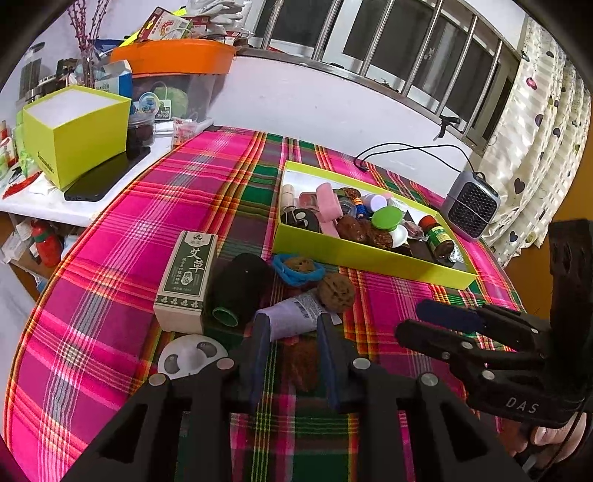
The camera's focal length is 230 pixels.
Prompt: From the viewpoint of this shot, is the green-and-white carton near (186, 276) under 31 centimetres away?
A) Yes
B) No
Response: A

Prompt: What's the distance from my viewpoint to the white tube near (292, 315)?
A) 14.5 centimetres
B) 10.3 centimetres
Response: A

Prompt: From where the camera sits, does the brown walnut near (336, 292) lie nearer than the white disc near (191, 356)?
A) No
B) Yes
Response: A

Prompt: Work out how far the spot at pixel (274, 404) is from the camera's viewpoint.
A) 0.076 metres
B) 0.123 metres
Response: B

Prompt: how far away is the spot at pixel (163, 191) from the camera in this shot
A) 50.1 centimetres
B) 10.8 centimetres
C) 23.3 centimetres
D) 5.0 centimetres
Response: C

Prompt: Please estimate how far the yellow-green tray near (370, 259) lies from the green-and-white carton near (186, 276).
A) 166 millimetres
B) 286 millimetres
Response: A

